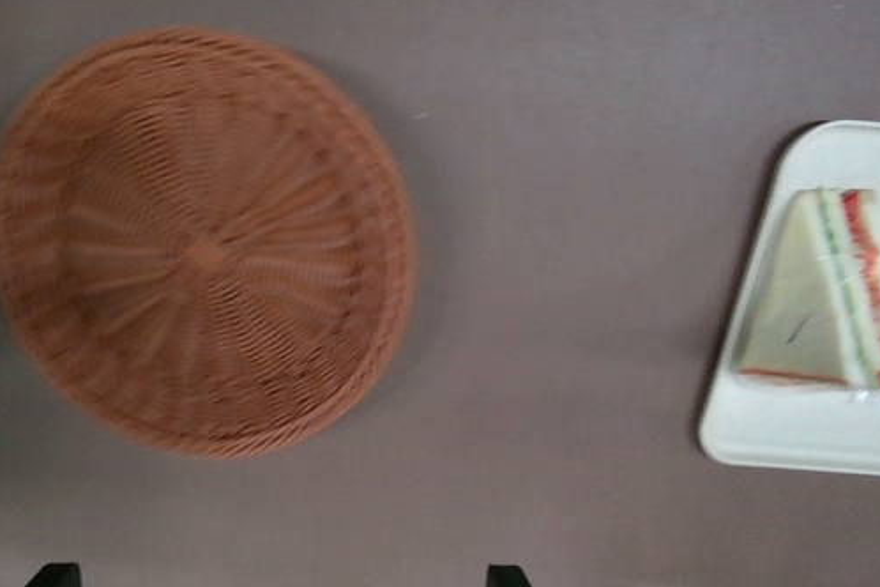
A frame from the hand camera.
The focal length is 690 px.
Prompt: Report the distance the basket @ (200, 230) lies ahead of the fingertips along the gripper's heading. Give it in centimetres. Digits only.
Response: 34.9

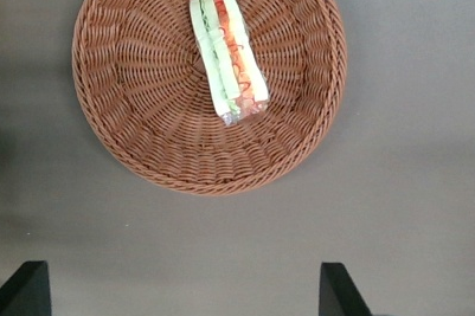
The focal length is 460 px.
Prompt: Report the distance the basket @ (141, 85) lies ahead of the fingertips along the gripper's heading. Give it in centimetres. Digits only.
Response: 38.8

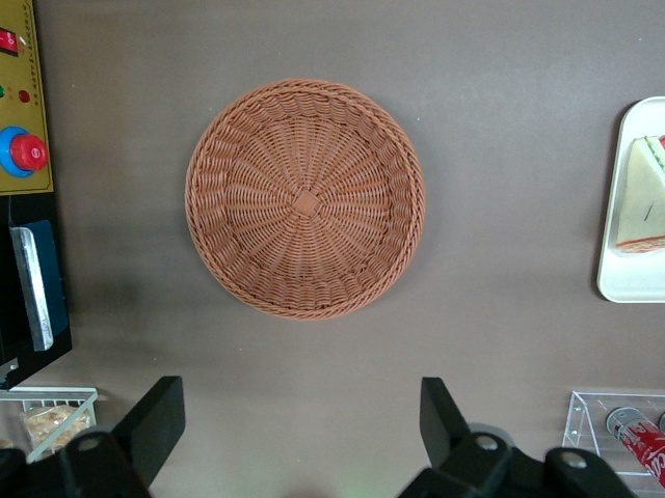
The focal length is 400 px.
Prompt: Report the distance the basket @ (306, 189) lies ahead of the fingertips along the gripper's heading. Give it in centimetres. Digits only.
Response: 37.6

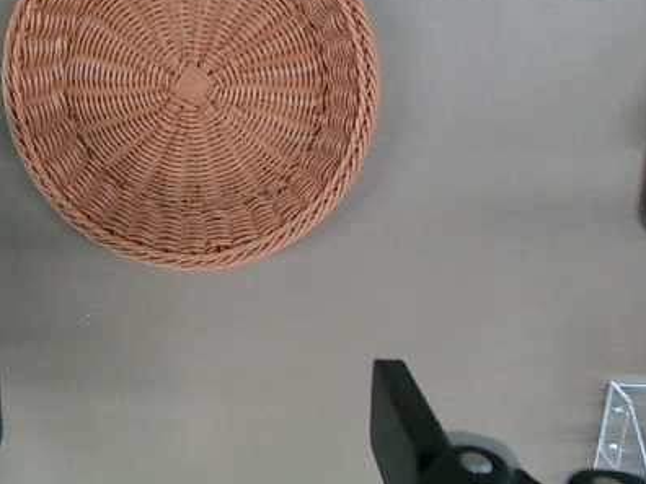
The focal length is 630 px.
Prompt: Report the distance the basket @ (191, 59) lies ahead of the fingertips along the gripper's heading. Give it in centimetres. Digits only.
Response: 37.6

